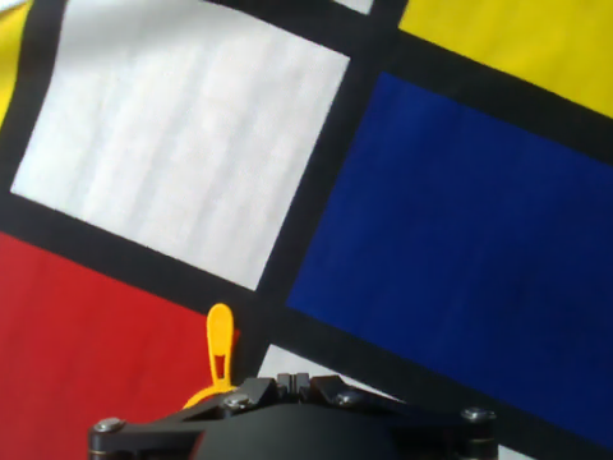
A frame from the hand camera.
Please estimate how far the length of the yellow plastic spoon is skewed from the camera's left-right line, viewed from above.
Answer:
76 deg
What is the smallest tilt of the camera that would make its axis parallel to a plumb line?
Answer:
4 deg
